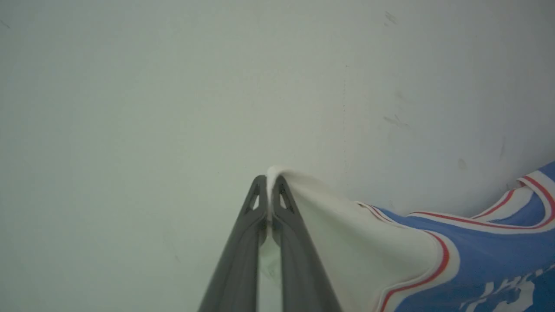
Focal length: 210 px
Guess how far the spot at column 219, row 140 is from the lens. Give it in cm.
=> It's about 19.4 cm away.
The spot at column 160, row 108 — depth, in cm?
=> Maybe 18.6 cm.
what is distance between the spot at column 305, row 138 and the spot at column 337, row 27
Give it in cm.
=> About 10.5 cm.
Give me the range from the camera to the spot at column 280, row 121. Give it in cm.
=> Roughly 19.7 cm from the viewpoint.
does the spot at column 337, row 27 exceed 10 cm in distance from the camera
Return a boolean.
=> true
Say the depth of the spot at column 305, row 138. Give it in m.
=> 0.201 m from the camera.
